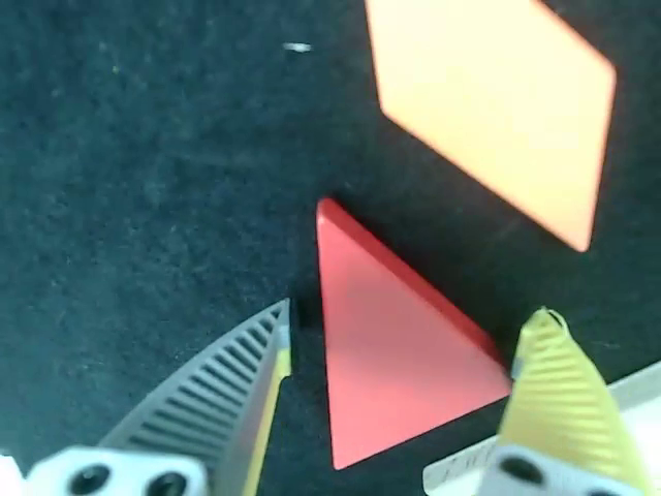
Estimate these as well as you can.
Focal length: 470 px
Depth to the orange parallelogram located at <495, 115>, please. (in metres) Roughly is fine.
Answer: 0.08 m
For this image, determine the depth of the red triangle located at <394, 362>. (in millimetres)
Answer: 111 mm
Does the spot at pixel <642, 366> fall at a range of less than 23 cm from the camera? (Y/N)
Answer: Y
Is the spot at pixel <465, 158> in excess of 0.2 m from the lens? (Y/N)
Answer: N
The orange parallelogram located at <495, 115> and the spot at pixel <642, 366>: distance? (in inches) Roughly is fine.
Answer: 3 in
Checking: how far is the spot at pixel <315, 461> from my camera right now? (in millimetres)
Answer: 155 mm
